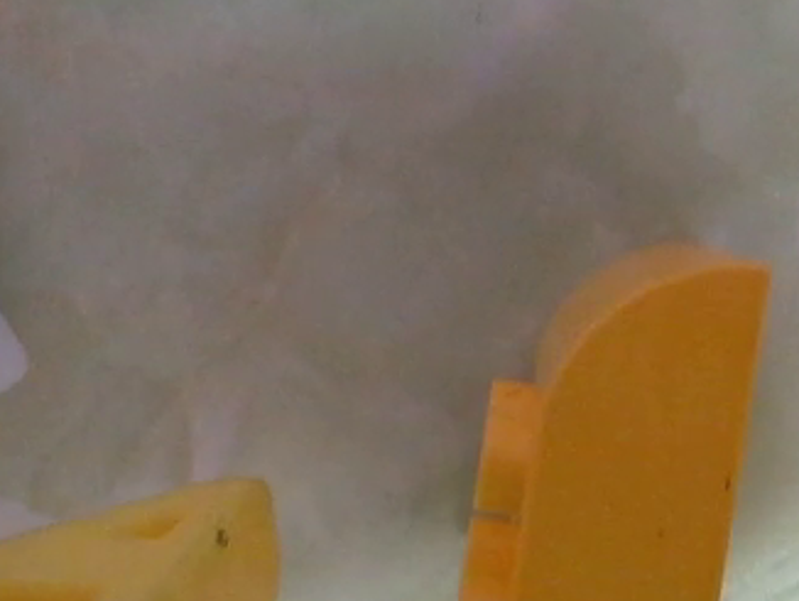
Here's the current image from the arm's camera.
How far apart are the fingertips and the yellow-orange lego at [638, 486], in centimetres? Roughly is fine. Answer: About 1 centimetre.
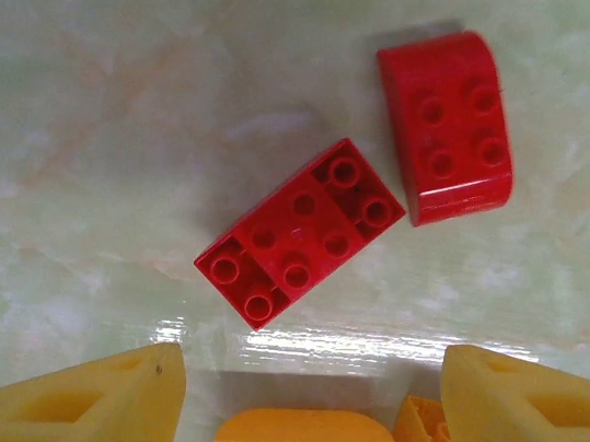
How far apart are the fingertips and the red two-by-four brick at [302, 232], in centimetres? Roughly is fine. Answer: About 5 centimetres.
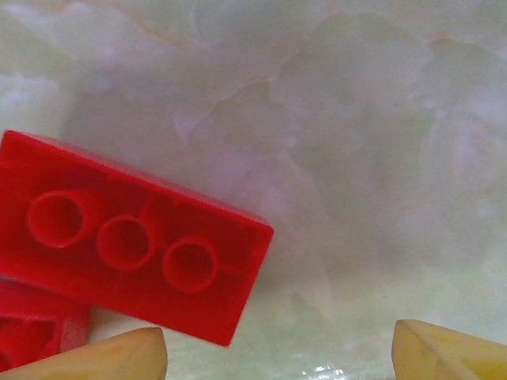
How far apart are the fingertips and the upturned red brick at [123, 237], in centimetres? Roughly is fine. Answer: About 5 centimetres.
